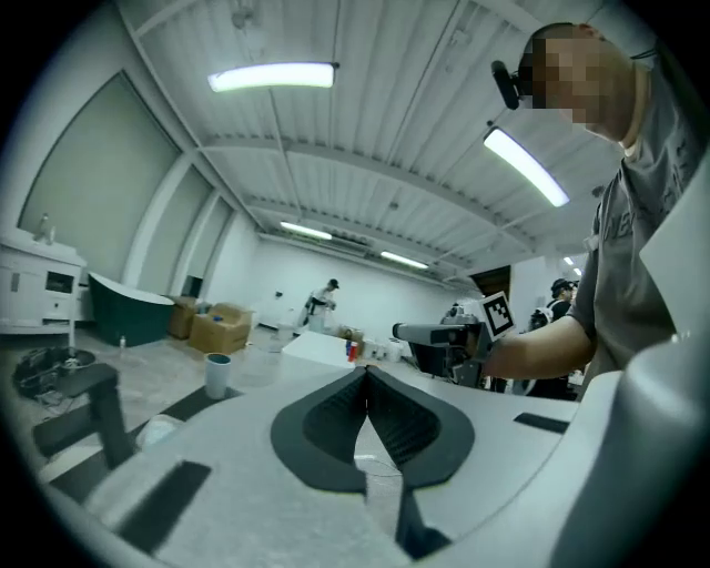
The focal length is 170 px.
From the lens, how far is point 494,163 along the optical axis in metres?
1.292

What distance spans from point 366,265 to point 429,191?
10.788 ft

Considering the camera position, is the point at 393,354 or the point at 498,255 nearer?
the point at 498,255

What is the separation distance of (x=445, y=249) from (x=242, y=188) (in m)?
4.647

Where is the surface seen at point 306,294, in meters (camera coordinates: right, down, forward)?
(-1.524, 0.280, 4.590)

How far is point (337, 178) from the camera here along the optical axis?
2.262 meters

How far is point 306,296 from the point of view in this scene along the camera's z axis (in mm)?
4580

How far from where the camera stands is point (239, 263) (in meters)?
3.796

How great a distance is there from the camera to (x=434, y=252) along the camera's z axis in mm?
3711

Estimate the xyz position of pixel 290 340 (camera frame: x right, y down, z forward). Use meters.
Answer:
(-1.764, 1.387, 3.890)

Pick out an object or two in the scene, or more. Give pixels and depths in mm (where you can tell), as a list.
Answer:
- cup (217, 374): 341 mm
- hall (322, 300)

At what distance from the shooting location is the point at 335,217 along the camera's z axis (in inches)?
135.15

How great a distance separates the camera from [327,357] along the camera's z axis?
65.62 inches

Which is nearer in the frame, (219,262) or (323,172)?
(323,172)

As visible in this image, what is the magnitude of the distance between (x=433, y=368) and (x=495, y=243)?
11.887 ft

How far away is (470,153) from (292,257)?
4.633 meters

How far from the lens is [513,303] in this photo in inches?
101.32

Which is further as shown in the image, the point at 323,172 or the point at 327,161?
the point at 323,172
